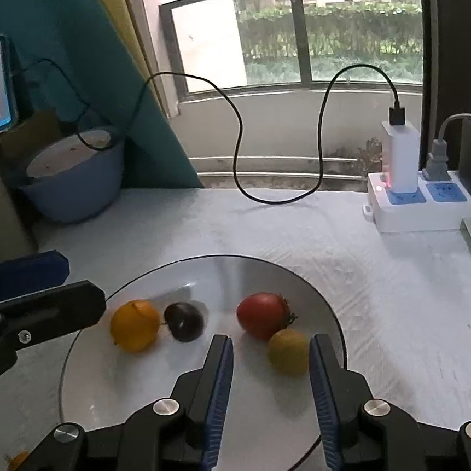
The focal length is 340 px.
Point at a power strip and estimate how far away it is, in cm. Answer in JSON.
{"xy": [417, 204], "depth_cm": 27.0}
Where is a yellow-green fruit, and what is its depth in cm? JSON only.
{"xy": [288, 352], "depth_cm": 18.1}
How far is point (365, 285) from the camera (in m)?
0.243
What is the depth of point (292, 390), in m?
0.181
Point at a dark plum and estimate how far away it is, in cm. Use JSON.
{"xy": [185, 323], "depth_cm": 20.6}
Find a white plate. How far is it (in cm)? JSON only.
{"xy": [255, 436], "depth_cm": 16.4}
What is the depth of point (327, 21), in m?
1.409
